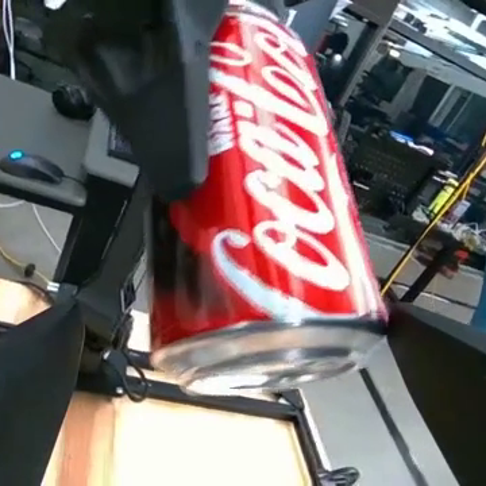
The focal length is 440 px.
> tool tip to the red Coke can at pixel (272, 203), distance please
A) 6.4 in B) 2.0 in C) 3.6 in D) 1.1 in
D
